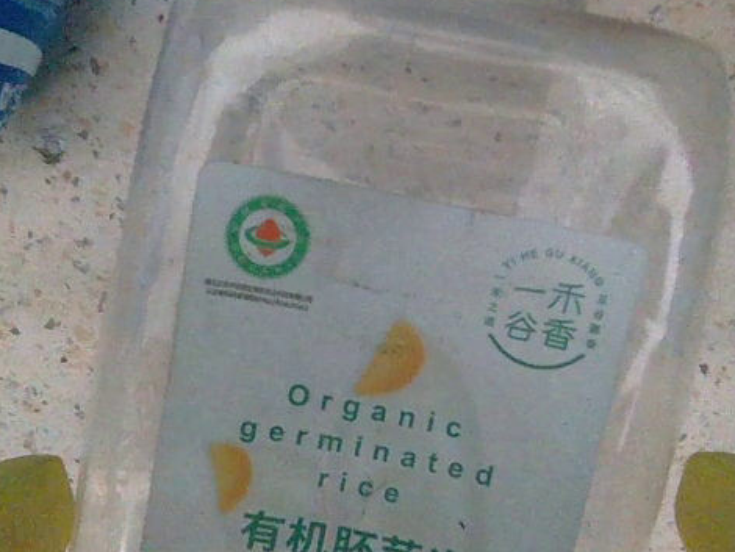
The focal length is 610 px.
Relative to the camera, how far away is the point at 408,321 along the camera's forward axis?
81 mm

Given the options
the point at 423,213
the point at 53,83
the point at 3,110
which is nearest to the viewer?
the point at 423,213

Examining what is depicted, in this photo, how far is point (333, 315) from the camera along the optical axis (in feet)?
0.266

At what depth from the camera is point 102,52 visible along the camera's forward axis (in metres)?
0.130

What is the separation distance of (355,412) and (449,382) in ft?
0.043

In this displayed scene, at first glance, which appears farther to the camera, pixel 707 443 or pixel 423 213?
pixel 707 443

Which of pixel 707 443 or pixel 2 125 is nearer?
pixel 2 125

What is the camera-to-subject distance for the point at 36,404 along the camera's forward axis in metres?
0.142

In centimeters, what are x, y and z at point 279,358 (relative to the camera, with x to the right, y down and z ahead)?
(-1.2, 1.1, 8.2)

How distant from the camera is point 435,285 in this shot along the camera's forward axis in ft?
0.265

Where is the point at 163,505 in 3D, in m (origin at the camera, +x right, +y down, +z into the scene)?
(-0.028, 0.031, 0.084)

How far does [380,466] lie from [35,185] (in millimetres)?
103

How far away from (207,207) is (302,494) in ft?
0.133

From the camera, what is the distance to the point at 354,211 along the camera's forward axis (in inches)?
3.17

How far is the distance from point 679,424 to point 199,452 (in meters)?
0.107

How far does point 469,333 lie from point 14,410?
0.116 m

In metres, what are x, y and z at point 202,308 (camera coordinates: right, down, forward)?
(-0.022, 0.004, 0.082)

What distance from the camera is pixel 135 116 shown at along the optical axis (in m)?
0.132

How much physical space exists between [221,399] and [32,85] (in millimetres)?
93

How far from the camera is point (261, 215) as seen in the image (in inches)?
3.17

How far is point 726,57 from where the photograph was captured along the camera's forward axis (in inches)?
4.97

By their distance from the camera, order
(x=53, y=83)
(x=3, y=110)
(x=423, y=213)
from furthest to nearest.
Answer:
(x=53, y=83), (x=3, y=110), (x=423, y=213)

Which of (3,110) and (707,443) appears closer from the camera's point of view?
(3,110)
